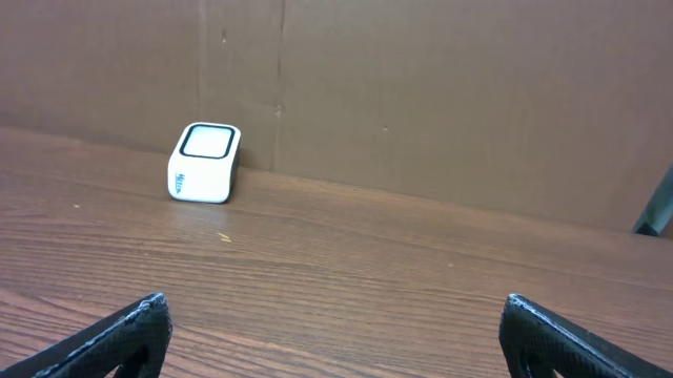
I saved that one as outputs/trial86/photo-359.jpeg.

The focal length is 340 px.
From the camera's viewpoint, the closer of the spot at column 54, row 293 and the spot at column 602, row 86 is the spot at column 54, row 293.
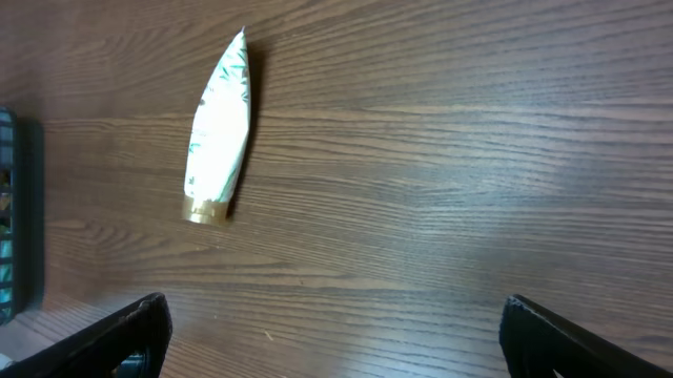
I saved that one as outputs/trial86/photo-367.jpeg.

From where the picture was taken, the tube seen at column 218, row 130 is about 36.3 centimeters away.
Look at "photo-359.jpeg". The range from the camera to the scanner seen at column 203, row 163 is 49.7 centimeters.
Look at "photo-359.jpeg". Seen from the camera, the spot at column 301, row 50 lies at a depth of 56.4 centimeters.
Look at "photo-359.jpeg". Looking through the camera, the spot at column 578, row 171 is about 58.1 centimeters away.
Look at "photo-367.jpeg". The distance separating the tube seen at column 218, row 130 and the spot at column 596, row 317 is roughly 37.2 centimeters.
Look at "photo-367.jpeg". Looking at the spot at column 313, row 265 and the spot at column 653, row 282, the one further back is the spot at column 313, row 265.
